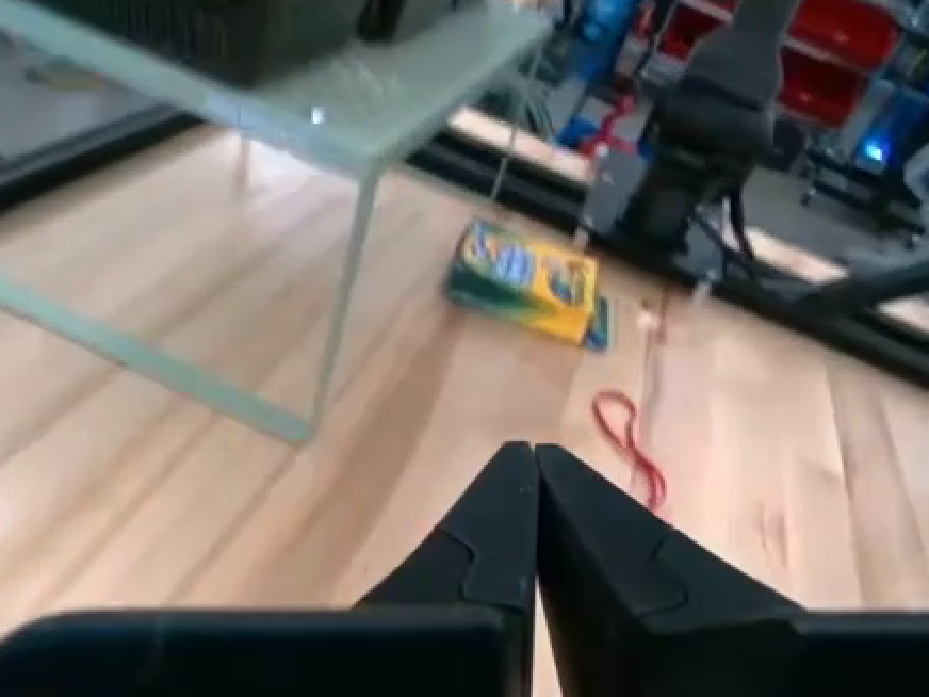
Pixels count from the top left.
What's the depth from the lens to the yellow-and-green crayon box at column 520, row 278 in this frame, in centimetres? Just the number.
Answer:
46.4
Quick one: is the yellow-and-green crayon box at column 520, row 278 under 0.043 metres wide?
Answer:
no
